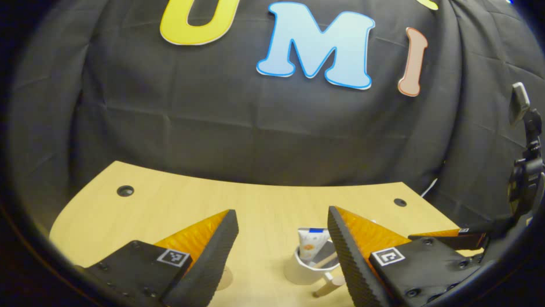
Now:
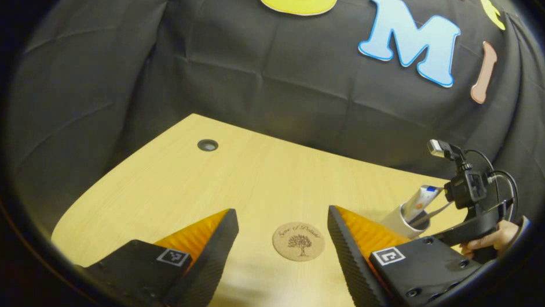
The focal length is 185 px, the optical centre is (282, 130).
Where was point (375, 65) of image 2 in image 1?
[277, 83]
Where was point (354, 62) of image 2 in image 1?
[254, 85]
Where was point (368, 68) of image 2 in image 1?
[269, 88]
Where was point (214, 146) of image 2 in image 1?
[131, 191]
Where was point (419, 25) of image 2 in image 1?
[323, 28]
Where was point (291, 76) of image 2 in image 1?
[192, 112]
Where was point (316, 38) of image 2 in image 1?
[211, 67]
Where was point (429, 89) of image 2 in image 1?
[343, 96]
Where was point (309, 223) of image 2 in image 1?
hidden
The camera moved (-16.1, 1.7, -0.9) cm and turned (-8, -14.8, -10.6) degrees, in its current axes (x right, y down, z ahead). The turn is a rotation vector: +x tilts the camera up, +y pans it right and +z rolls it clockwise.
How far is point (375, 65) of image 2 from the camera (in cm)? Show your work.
Same point in image 1: (277, 83)
Lens distortion: too large to triangulate
Estimated depth ≈ 56.8 cm
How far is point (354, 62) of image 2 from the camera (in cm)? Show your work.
Same point in image 1: (254, 85)
Lens distortion: too large to triangulate
Estimated depth ≈ 58.3 cm
